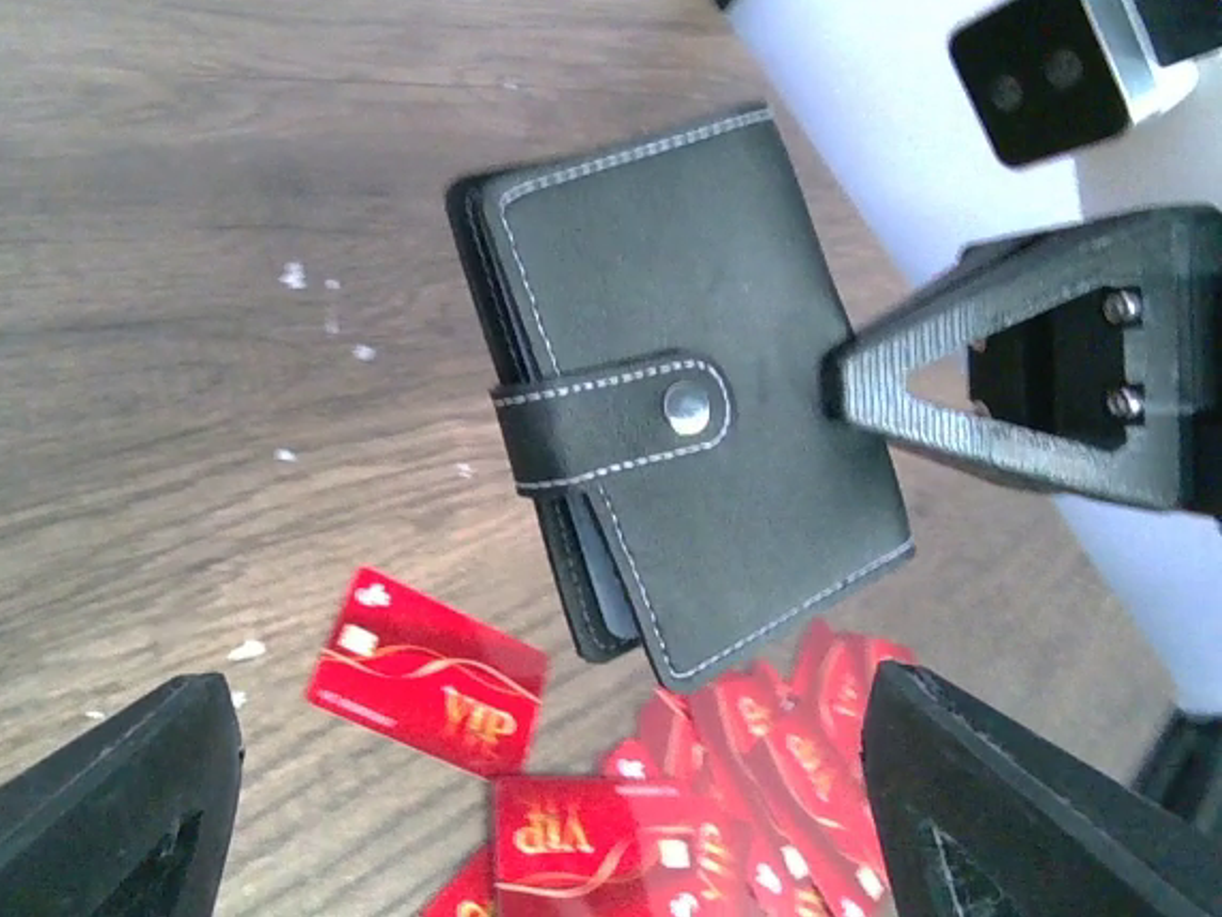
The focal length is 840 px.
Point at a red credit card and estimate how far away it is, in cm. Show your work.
Pixel: (413, 670)
Opposite edges: (332, 632), (535, 722)
Size in pixels = √((535 − 332)² + (722 − 632)²) = 222 px
Actual size ≈ 8.5 cm
Distance = focal length × actual size ÷ size in pixels = 840 × 8.5 ÷ 222 = 32.2 cm
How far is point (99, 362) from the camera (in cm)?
29.9
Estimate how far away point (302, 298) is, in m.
0.358
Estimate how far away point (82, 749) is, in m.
0.073
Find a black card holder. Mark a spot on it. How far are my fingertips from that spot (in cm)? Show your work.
Where the fingertips would meet: at (552, 720), depth ≈ 9.5 cm
Black card holder: at (654, 291), depth ≈ 16.6 cm
Forward = object depth − fingertip depth = 16.6 − 9.5 = 7.1 cm
Right of the fingertips ≈ 2.1 cm
Down from the fingertips ≈ -5.9 cm
Total distance = √(forward² + right² + down²) = √(7.1² + 2.1² + (-5.9)²) = 9.5 cm
